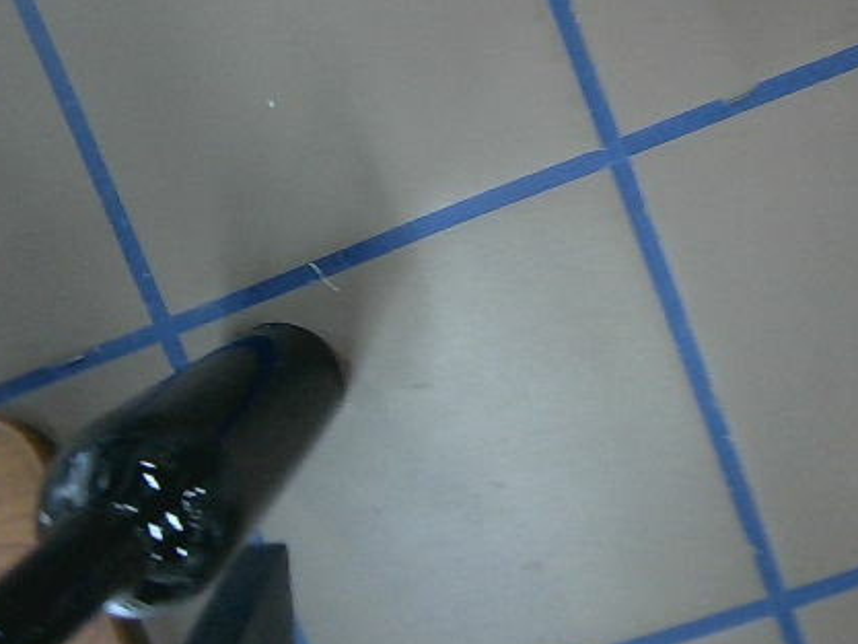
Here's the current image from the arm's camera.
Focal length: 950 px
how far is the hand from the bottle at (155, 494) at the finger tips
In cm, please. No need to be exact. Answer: Roughly 20 centimetres
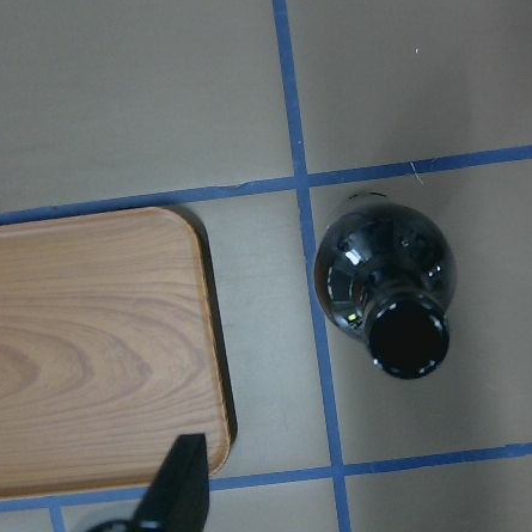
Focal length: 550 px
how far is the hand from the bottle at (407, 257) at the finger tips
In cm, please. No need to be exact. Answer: Roughly 11 centimetres
